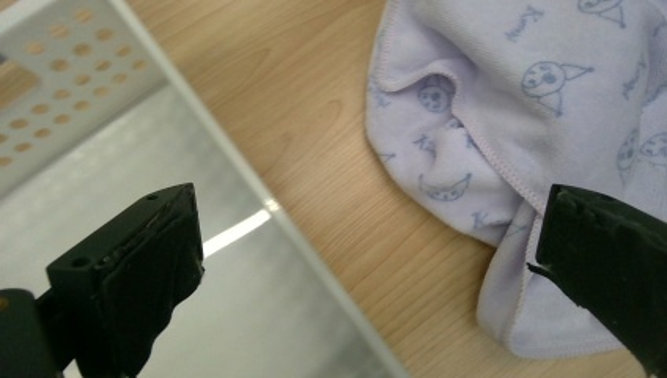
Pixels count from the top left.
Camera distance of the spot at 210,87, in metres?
The camera is 0.242 metres from the spot at 210,87.
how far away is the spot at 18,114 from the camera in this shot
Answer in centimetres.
I'd say 19.9 centimetres.
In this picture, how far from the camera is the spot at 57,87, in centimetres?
Estimated at 20.2 centimetres.
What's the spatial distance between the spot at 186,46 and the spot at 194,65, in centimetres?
About 1.7 centimetres, straight-line.
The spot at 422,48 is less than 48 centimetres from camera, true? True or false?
true
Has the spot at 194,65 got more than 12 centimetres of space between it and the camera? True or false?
true
